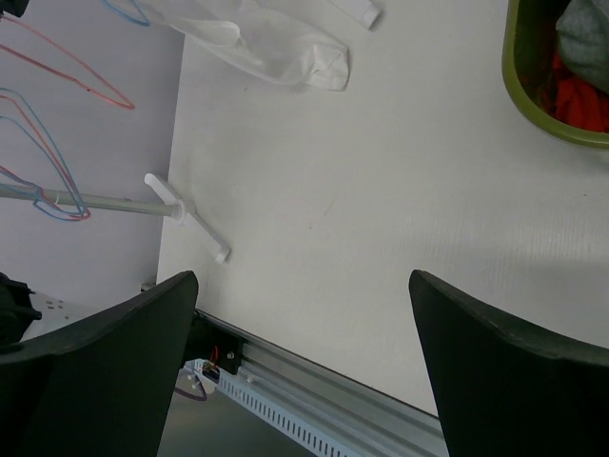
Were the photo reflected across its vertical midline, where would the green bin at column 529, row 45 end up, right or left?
left
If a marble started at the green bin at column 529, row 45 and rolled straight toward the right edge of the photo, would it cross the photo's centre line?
no
